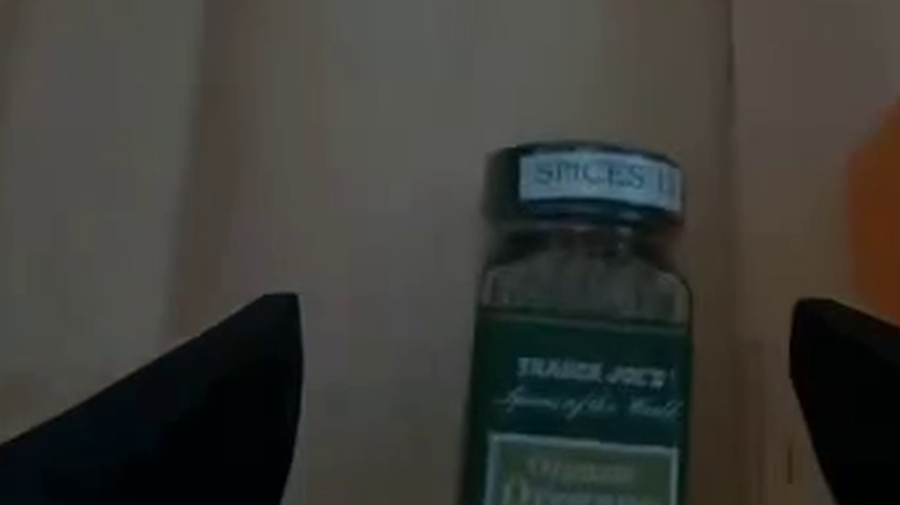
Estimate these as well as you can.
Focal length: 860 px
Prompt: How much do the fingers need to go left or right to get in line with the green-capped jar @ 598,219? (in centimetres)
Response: From here, 1.2 cm right.

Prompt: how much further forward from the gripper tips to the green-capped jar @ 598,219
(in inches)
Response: It's 2.3 in.

